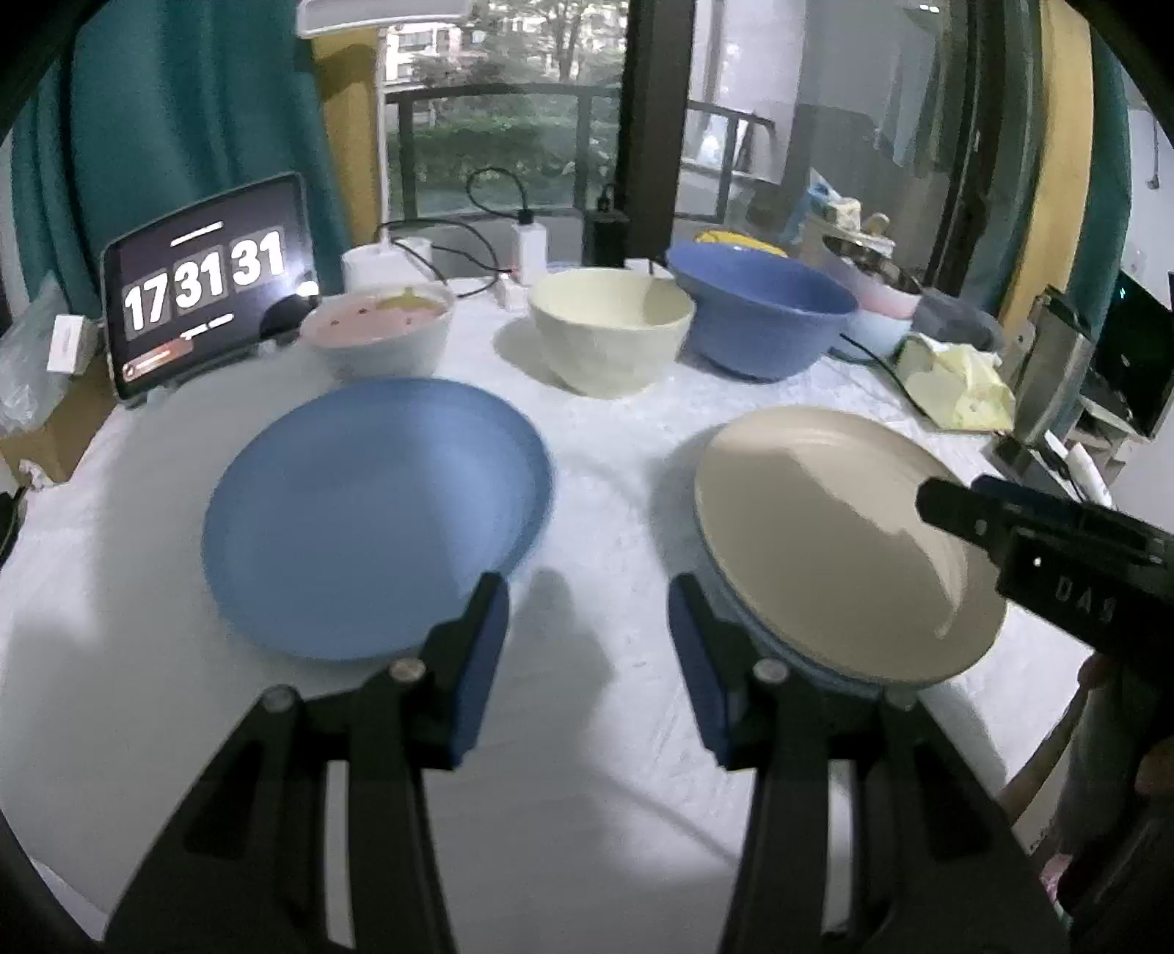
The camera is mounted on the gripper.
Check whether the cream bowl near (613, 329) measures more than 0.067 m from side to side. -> yes
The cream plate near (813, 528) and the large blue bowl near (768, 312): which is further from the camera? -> the large blue bowl
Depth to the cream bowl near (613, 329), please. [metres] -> 0.257 m
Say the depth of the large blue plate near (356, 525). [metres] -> 0.214 m
